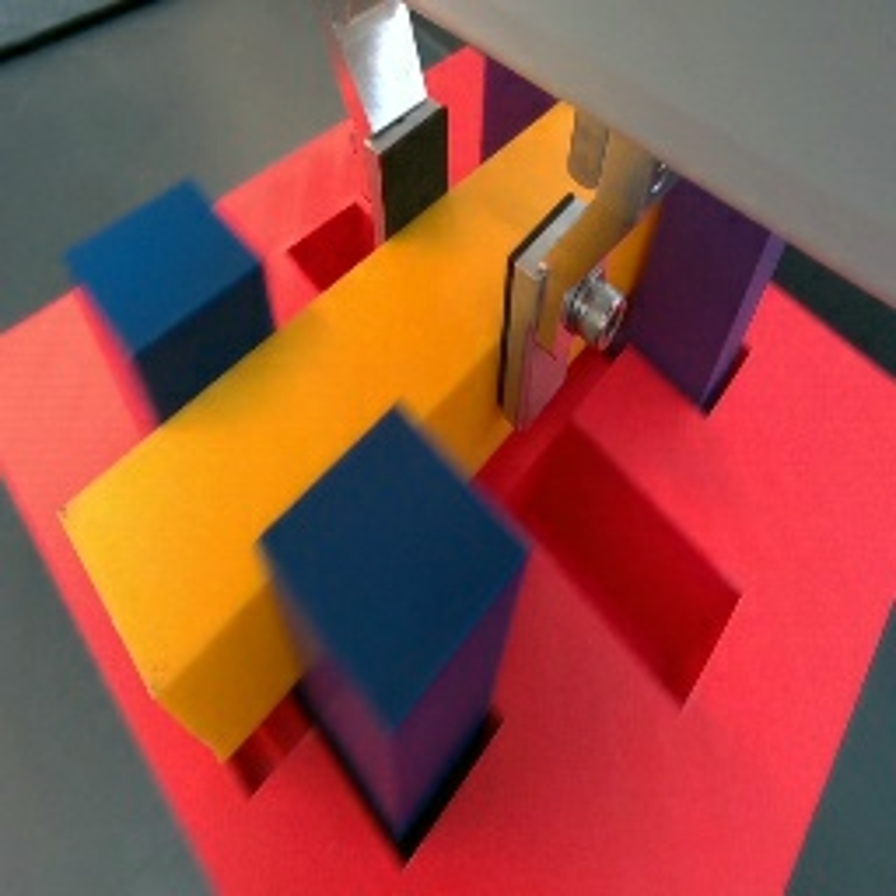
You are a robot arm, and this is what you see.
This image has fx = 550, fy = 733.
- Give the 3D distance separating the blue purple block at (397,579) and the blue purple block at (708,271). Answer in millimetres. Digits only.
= 124
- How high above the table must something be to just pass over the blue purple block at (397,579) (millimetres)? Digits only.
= 111
